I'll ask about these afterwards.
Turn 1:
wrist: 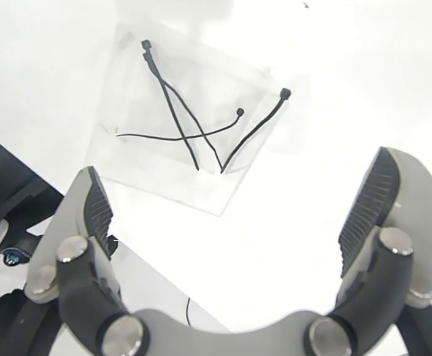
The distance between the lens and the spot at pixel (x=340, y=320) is 6.4 cm.
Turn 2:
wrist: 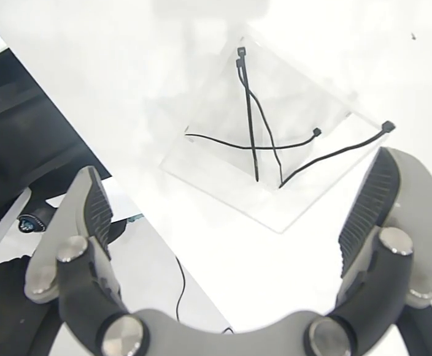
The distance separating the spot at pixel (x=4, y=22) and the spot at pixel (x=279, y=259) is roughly 27.9 cm.
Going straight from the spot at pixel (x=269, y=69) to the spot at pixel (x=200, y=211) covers 13.4 cm.
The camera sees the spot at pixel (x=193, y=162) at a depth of 21.5 cm.
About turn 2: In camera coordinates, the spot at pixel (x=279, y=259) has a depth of 26.5 cm.
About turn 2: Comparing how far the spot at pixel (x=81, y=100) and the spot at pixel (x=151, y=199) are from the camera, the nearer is the spot at pixel (x=81, y=100).
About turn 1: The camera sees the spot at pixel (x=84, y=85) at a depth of 18.2 cm.
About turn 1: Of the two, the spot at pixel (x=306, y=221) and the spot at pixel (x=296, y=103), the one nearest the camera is the spot at pixel (x=296, y=103).
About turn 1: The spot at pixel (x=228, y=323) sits 35.0 cm from the camera.
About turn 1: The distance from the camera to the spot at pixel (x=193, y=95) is 18.3 cm.
